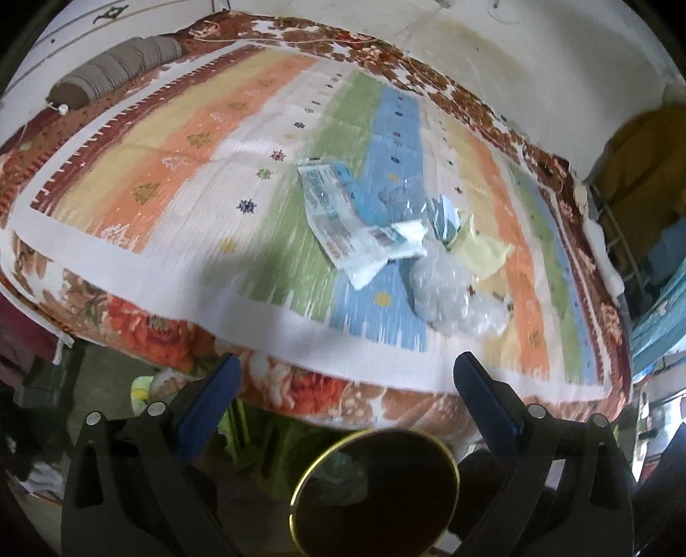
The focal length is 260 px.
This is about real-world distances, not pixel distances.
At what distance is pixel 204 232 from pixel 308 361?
7.03 inches

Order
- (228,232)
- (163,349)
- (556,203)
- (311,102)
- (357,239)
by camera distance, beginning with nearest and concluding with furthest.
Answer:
1. (163,349)
2. (228,232)
3. (357,239)
4. (311,102)
5. (556,203)

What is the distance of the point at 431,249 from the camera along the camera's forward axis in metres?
0.37

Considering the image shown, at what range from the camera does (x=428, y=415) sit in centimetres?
27.1

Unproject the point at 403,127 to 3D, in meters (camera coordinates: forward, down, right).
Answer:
(0.537, -0.370, 0.134)

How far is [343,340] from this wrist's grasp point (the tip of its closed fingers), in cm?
13.6

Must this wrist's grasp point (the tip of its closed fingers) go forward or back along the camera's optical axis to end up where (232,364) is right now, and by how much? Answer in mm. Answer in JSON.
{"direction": "back", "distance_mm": 28}

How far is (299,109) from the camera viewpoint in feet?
1.43

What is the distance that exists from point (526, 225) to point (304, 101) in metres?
0.63

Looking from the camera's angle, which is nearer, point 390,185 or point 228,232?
point 228,232

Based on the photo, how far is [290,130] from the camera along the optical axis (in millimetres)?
392

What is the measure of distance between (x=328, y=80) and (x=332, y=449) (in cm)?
78.5

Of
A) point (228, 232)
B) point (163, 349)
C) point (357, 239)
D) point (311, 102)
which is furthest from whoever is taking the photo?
point (311, 102)

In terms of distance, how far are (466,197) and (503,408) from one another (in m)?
0.52

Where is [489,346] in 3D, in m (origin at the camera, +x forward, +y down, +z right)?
(0.329, 0.089, 0.203)

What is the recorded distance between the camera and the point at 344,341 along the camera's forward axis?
0.26 metres

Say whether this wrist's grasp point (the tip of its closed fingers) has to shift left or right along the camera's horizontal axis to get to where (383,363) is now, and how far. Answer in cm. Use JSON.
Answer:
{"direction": "right", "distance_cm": 3.9}

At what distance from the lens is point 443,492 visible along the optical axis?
0.29 metres

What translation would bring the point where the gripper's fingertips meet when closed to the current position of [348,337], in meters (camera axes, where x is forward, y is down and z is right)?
(0.138, 0.021, 0.002)

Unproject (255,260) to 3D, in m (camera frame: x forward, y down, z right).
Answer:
(0.267, -0.025, -0.097)

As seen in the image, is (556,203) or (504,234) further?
(556,203)

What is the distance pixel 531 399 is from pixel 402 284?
29.7 cm

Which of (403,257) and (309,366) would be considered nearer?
(309,366)

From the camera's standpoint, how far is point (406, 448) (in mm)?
367

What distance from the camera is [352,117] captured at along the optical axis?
481 mm

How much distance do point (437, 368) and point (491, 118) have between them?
1106 millimetres

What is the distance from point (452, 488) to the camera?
280 mm
